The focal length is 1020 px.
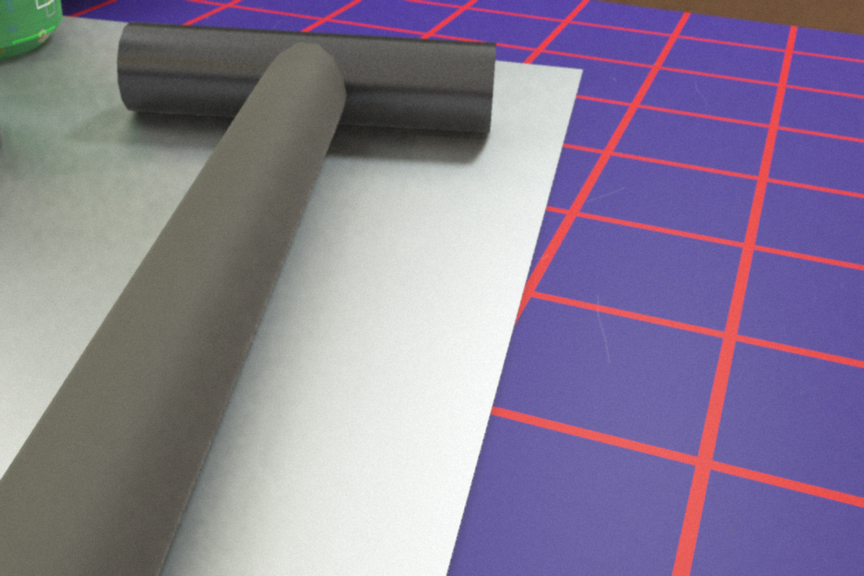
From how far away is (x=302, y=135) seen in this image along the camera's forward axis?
0.809 ft

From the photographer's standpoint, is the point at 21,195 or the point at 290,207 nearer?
the point at 290,207

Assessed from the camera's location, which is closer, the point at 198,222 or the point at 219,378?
the point at 219,378

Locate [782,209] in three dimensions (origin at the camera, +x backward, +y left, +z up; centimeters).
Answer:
(-27.4, -9.4, 2.1)

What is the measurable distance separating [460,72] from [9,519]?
0.659 ft

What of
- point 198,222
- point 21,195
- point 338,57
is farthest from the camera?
point 338,57

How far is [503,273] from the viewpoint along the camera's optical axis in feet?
0.772

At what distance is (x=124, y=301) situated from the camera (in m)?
0.173

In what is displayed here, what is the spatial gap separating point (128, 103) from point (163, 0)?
5.68 inches

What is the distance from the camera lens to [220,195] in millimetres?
206

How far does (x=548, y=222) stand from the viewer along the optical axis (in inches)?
10.29

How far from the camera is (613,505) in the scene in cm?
17.0

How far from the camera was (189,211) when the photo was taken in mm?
202

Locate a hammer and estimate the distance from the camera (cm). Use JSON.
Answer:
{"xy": [207, 274], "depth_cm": 18.1}

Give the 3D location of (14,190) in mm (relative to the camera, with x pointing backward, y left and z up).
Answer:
(-263, 108, 25)

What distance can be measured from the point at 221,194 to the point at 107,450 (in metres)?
0.080

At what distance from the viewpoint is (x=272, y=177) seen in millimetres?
220
